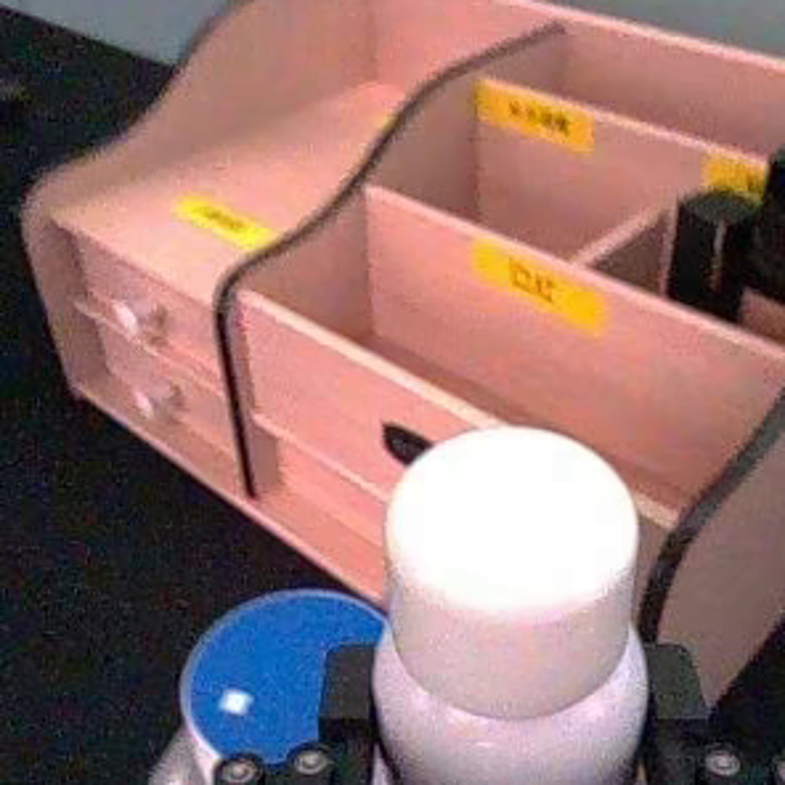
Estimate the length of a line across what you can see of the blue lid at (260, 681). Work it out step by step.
Real size ≈ 4.9 cm
Opposite edges: (217, 748), (322, 589)
Apparent size = √((322 - 217)² + (748 - 589)²) = 191 px
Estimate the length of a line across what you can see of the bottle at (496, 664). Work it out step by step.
Real size ≈ 3.8 cm
Opposite edges: (373, 670), (644, 659)
Apparent size = √((644 - 373)² + (670 - 659)²) = 271 px
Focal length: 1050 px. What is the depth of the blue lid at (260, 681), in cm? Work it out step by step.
Depth = focal length × real size / apparent size = 1050 × 4.9 / 191 = 26.9 cm
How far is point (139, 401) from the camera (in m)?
0.395
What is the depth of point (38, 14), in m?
0.849
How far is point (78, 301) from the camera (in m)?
0.405
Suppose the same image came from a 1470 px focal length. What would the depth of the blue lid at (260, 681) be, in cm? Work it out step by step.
Depth = focal length × real size / apparent size = 1470 × 4.9 / 191 = 37.7 cm
